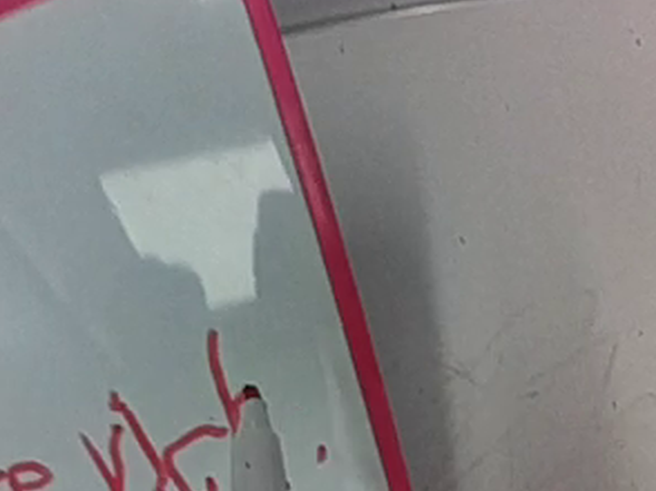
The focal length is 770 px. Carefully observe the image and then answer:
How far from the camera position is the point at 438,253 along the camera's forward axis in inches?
16.20

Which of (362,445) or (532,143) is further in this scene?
(532,143)

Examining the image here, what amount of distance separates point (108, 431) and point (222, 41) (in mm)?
110

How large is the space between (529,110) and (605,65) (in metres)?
0.07

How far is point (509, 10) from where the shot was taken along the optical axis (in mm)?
534

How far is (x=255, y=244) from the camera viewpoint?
190mm

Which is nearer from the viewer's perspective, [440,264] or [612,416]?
[612,416]

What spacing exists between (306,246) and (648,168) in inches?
11.67

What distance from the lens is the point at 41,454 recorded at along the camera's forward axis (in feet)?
0.68

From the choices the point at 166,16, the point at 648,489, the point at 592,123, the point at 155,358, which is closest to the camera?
the point at 166,16

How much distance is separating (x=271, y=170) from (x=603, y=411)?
0.728 ft

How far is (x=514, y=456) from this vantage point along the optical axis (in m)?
0.33

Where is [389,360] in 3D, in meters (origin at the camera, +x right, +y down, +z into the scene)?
(0.031, 0.056, 0.376)

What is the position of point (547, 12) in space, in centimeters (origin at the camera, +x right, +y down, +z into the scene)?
(15.9, -16.8, 52.3)

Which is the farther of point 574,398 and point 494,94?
point 494,94

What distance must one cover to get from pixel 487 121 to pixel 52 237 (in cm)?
33.1

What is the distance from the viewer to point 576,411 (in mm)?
334

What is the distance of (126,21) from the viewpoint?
0.18 meters

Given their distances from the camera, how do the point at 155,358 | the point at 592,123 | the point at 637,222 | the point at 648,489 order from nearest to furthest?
the point at 155,358, the point at 648,489, the point at 637,222, the point at 592,123

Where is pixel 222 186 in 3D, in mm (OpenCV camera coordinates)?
(-26, -15, 187)

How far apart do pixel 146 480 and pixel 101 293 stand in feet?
0.18

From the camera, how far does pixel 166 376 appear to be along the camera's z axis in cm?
19.9

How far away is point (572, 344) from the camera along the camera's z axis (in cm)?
35.7
